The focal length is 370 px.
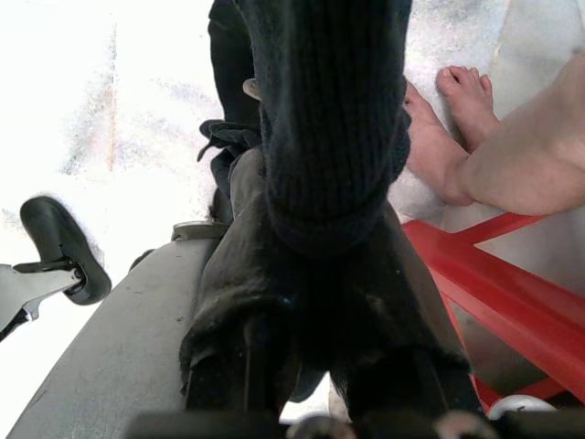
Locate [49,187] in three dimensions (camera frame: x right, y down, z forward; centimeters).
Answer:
(-39.3, -4.7, 59.2)

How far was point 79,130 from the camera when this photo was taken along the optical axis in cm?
58.3

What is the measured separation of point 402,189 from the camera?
63.7cm

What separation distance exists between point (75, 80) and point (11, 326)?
14.56 inches

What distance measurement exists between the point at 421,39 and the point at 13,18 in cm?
62.5

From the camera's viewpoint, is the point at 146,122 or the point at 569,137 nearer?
the point at 569,137

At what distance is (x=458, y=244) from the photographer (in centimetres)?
51.1

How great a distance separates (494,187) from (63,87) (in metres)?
0.627

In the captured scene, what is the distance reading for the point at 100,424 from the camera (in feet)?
0.315

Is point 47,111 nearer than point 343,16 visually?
No

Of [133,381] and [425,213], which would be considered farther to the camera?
[425,213]

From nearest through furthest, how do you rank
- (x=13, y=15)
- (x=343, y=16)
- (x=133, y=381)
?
(x=343, y=16)
(x=133, y=381)
(x=13, y=15)

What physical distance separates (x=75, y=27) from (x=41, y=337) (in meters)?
0.517

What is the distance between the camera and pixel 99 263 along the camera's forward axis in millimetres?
621

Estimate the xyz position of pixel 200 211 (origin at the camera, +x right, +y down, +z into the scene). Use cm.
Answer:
(-15.4, -0.7, 61.0)

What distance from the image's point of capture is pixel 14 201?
1.944 feet

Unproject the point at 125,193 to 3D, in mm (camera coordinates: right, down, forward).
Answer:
(-274, -37, 600)

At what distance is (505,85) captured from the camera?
633mm

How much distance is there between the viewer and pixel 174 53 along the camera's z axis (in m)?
0.570

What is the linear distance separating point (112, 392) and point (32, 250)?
2.092 feet

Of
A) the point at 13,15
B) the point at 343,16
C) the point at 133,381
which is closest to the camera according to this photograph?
the point at 343,16

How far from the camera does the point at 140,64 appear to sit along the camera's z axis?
571 millimetres

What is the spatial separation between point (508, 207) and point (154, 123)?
51.0 cm
